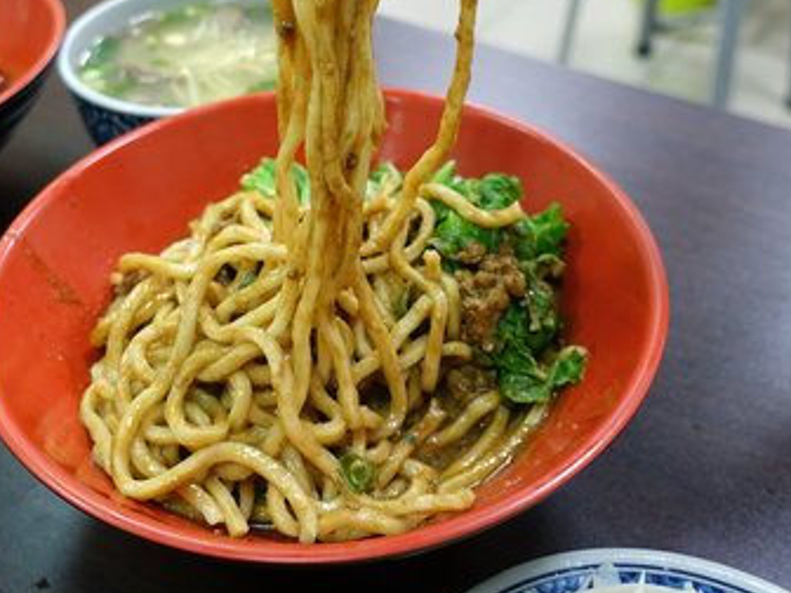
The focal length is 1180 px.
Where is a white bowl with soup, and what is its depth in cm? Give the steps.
Position in the image: (168, 50)
Edges: (67, 85), (269, 12)
Span in pixels = √((269 - 67)² + (85 - 12)²) = 215 px
Physical span ≈ 9.1 cm
Distance = focal length · physical span / span in pixels = 1180 · 9.1 / 215 = 49.9 cm
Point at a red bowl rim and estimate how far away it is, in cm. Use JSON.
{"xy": [311, 549], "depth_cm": 28.7}
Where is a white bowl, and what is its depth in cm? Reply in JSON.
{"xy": [128, 12], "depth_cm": 50.2}
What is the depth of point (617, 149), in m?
0.474
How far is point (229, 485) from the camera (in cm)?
34.6
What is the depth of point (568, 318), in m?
0.371
